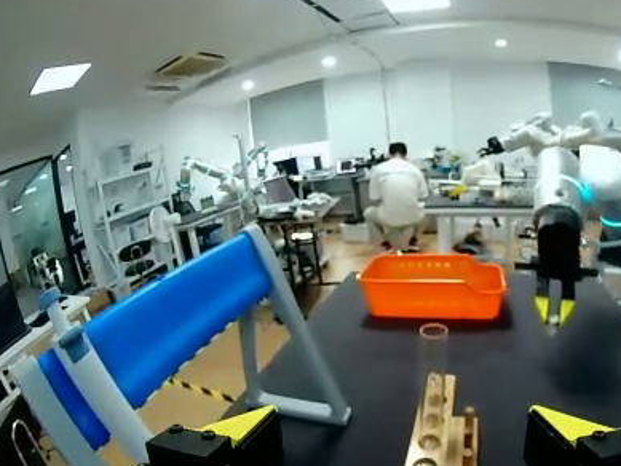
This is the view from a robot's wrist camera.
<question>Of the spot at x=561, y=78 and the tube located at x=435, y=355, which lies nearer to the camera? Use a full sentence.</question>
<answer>Between the tube located at x=435, y=355 and the spot at x=561, y=78, the nearer to the camera turns out to be the tube located at x=435, y=355.</answer>
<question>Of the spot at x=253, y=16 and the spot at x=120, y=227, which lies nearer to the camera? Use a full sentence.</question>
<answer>Between the spot at x=120, y=227 and the spot at x=253, y=16, the nearer to the camera turns out to be the spot at x=253, y=16.</answer>
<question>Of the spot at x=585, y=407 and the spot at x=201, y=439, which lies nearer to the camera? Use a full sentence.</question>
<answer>Between the spot at x=201, y=439 and the spot at x=585, y=407, the nearer to the camera turns out to be the spot at x=201, y=439.</answer>
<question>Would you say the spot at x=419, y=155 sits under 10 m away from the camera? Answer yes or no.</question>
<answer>yes</answer>
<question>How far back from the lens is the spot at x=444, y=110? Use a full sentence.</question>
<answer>In this image, the depth of the spot at x=444, y=110 is roughly 4.69 m.</answer>
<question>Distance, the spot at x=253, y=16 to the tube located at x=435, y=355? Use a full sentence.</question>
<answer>Taking depth into account, the spot at x=253, y=16 and the tube located at x=435, y=355 are 3.42 m apart.</answer>
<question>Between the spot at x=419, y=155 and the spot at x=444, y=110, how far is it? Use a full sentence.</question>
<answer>distance from the spot at x=444, y=110 to the spot at x=419, y=155 is roughly 0.83 m</answer>
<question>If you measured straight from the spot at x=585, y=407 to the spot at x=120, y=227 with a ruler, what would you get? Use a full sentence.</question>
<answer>The 3D distance between the spot at x=585, y=407 and the spot at x=120, y=227 comes to 4.75 m.</answer>
